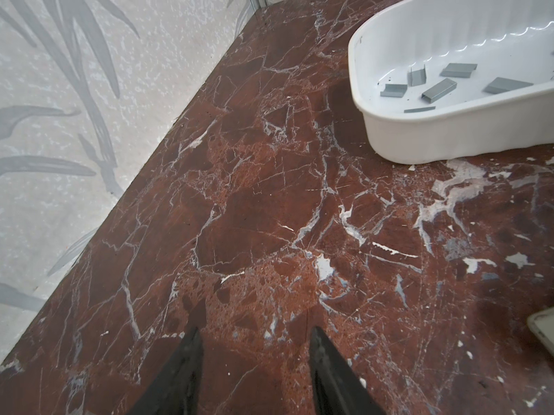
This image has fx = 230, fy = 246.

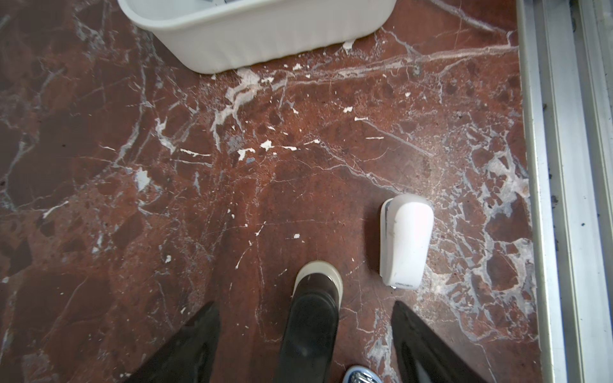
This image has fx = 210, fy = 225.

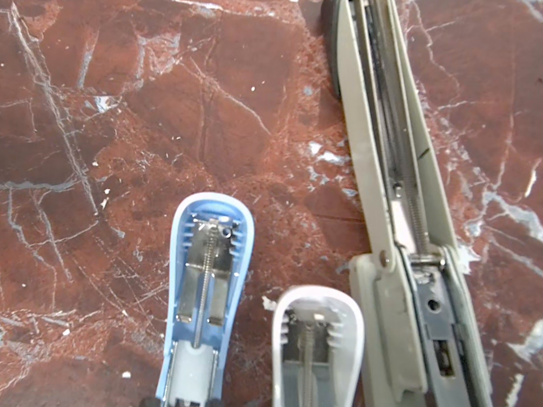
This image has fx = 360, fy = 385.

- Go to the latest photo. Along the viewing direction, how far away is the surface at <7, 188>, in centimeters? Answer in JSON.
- {"estimate_cm": 15.2}
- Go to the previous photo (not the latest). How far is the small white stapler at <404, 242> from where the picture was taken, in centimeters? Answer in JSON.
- {"estimate_cm": 13.8}
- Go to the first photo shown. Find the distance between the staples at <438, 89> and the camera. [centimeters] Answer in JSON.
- {"estimate_cm": 25.1}
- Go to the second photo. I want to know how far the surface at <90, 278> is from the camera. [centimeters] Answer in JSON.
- {"estimate_cm": 19.1}
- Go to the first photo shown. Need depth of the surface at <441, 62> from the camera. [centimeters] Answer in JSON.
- {"estimate_cm": 27.3}
